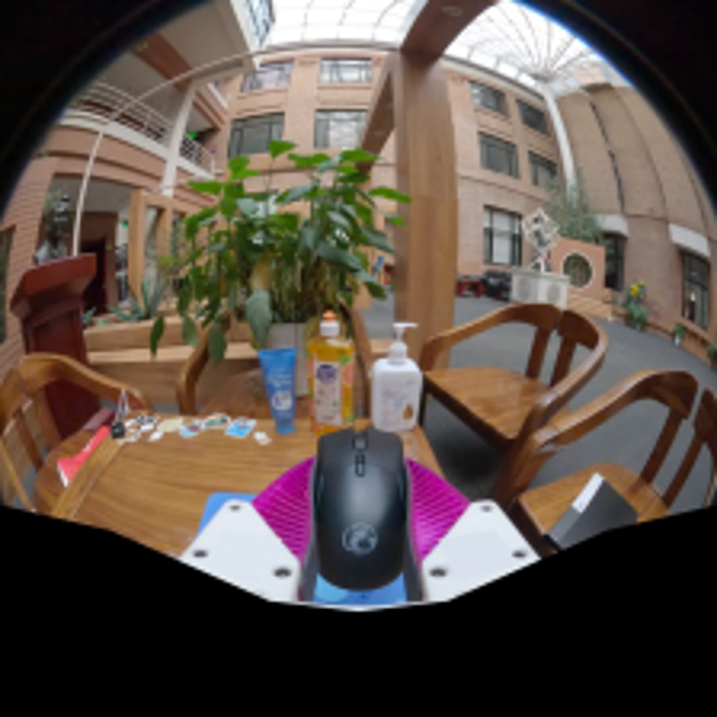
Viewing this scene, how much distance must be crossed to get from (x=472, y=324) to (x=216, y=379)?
1.403 m

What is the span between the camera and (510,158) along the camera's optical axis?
18.867ft

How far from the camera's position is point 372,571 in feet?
0.336

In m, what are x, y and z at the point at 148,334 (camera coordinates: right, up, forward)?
(-1.747, 0.193, 1.834)

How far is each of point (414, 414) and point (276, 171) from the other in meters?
4.761

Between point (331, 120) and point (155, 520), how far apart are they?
7.917 m

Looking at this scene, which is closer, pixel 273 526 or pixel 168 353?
pixel 273 526

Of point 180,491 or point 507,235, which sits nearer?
point 180,491

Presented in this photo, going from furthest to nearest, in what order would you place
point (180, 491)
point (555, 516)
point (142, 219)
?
point (142, 219) → point (555, 516) → point (180, 491)

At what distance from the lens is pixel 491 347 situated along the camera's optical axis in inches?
114.63

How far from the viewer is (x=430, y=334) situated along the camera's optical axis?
1.601 meters

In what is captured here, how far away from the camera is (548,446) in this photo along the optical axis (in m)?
0.492

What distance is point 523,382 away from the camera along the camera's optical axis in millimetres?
1095

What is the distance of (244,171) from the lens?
74.5 cm

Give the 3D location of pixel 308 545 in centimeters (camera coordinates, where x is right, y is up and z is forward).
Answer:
(-1.7, -6.4, 7.9)

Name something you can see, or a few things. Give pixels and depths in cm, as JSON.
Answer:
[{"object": "plant", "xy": [283, 241], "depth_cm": 90.5}, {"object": "pink mat", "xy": [296, 497], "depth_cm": 10.7}, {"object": "black mouse", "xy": [360, 500], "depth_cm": 11.7}]

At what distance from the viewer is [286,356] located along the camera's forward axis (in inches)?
18.66

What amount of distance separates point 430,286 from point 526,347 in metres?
2.223
